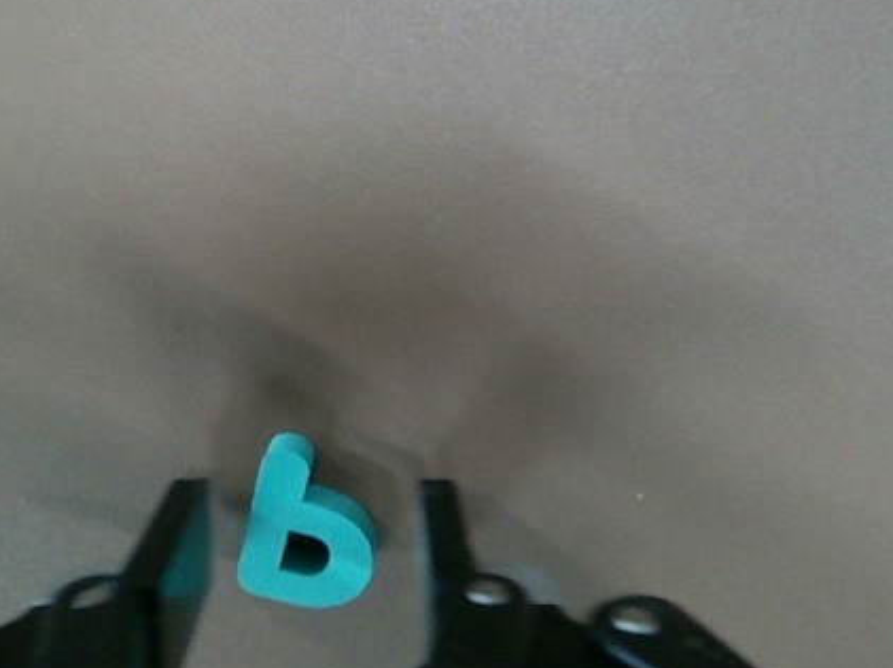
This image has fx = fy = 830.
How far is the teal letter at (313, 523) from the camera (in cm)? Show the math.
Real span ≈ 2.4 cm
Edges: (250, 509), (374, 537)
Span in pixels = √((374 − 250)² + (537 − 509)²) = 127 px
Depth = focal length × real span ÷ span in pixels = 830 × 2.4 ÷ 127 = 15.7 cm
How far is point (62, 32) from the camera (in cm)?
14.4
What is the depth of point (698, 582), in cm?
16.1
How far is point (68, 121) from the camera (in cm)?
14.7
